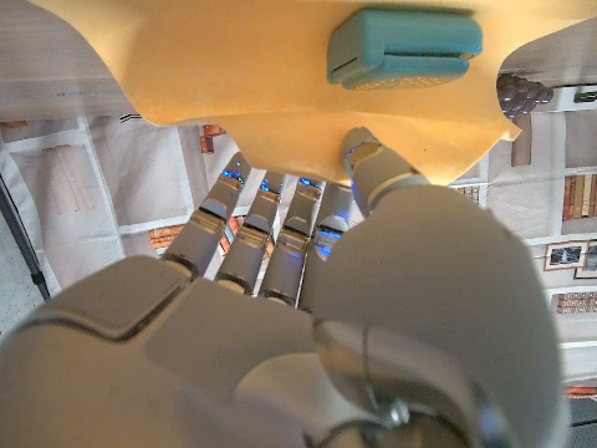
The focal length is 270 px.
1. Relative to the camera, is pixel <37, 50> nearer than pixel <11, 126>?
yes
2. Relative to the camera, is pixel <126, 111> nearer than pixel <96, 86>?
no
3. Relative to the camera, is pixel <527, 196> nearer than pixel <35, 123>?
no
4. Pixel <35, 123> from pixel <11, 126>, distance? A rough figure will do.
2 in
